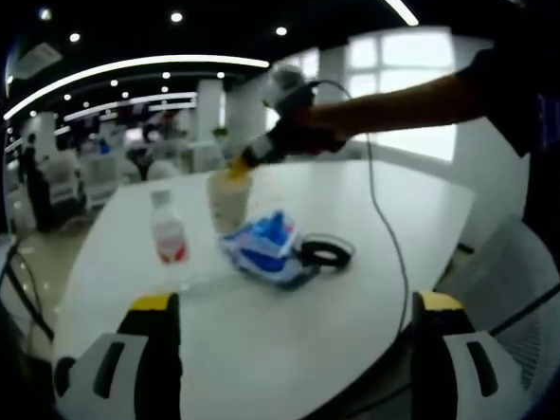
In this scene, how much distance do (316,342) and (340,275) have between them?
0.158m

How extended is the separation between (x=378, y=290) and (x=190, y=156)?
3.329m

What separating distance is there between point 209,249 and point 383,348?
0.383 meters

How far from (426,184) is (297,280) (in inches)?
52.60

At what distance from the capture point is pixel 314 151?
316mm

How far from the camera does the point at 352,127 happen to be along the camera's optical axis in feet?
0.826

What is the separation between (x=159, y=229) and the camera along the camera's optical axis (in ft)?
0.822

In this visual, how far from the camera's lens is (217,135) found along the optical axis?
344.7 cm

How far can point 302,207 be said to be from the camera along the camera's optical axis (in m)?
0.671

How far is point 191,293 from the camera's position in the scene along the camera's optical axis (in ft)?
0.979

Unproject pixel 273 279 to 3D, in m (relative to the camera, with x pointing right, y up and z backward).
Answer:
(-0.012, -0.116, -0.325)

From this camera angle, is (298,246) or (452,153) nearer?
(298,246)

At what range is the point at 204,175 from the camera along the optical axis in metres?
1.067

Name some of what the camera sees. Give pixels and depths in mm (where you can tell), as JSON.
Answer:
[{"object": "clear plastic bottle", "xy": [168, 233]}, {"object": "white table", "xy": [294, 348], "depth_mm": 216}]

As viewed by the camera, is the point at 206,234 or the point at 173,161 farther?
the point at 173,161

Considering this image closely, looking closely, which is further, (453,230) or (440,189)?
(440,189)

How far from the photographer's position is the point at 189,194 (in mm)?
759

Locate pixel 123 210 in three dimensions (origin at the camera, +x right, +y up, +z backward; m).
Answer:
(-0.596, 0.001, -0.595)
